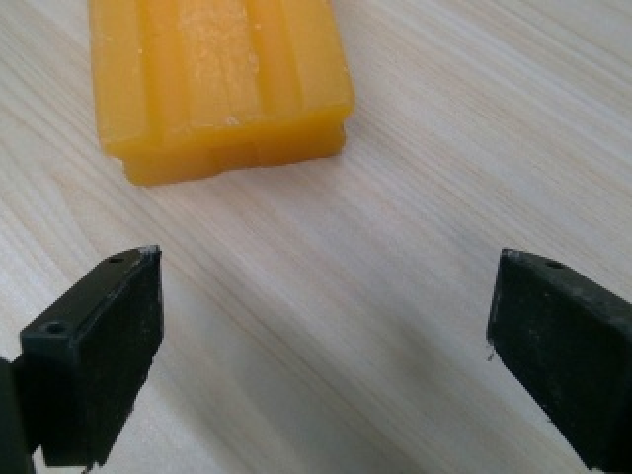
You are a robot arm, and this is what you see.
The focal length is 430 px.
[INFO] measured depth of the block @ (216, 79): 118 millimetres
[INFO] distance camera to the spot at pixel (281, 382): 125 millimetres
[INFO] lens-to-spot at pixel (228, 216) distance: 137 millimetres
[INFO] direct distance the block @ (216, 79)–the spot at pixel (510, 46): 110 millimetres
